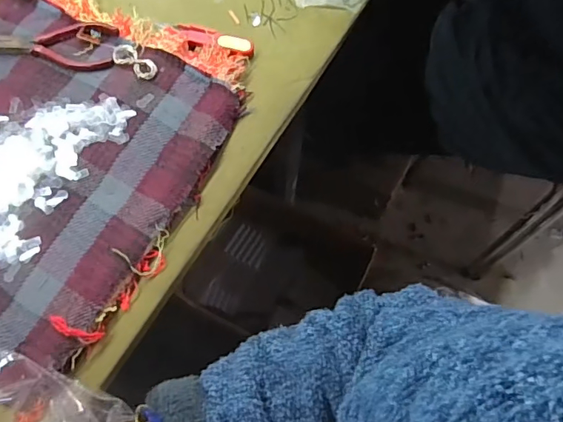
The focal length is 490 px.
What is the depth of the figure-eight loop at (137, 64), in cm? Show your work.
Endpoints: (114, 48), (156, 74)
Physical size ≈ 4.8 cm
Size in the image = √((156 − 114)² + (74 − 48)²) = 49 px
Distance = focal length × physical size / size in the image = 490 × 4.8 / 49 = 48.0 cm
